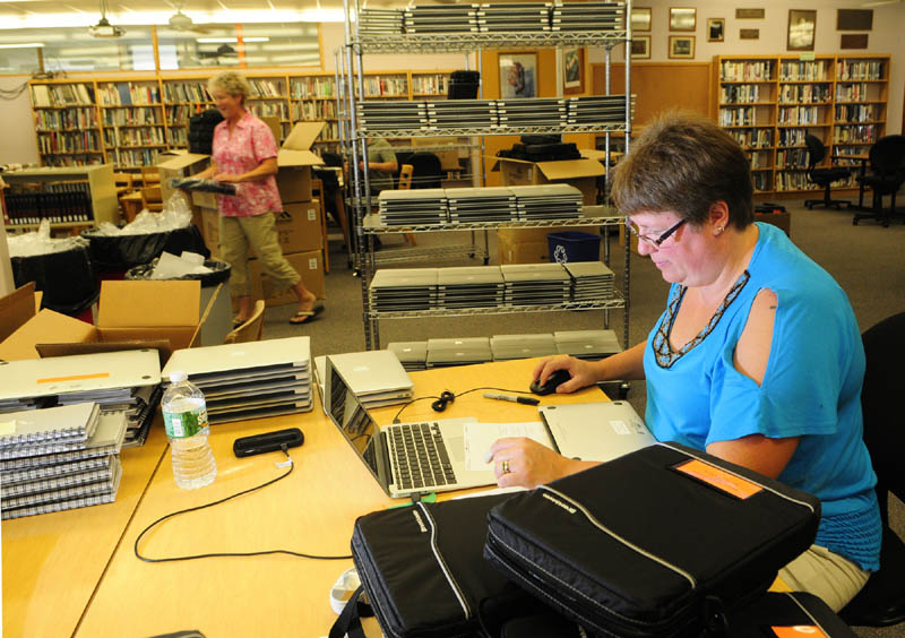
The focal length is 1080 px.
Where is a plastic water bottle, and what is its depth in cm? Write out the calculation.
Pixel: (188, 433)
Endpoints: (177, 371), (197, 486)
Size in the image = √((197 - 177)² + (486 - 371)²) = 117 px
True size ≈ 20.6 cm
Depth = focal length × true size / size in the image = 1080 × 20.6 / 117 = 190.2 cm
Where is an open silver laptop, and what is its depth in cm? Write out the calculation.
Pixel: (403, 445)
Endpoints: (324, 393), (493, 483)
Size in the image = √((493 - 324)² + (483 - 393)²) = 191 px
True size ≈ 33.5 cm
Depth = focal length × true size / size in the image = 1080 × 33.5 / 191 = 189.4 cm
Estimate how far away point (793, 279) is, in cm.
173.3
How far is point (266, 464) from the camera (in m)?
1.937
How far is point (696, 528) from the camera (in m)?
1.445
